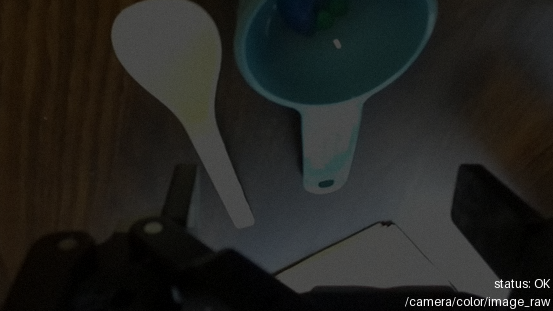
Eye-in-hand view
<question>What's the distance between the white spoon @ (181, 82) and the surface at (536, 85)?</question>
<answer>around 16.2 cm</answer>
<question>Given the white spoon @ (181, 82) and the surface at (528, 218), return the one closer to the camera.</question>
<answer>the surface at (528, 218)</answer>
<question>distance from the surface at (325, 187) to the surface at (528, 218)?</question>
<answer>around 11.8 cm</answer>
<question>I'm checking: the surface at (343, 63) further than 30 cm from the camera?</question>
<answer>no</answer>
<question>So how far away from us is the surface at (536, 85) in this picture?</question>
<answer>around 22.7 cm</answer>
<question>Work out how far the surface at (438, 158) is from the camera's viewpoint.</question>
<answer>around 25.3 cm</answer>
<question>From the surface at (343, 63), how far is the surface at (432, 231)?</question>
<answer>around 17.1 cm</answer>
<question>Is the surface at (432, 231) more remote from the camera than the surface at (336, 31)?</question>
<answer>yes</answer>
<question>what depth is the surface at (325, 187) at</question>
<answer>around 24.2 cm</answer>
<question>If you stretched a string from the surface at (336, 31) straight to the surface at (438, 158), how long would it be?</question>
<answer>around 11.6 cm</answer>
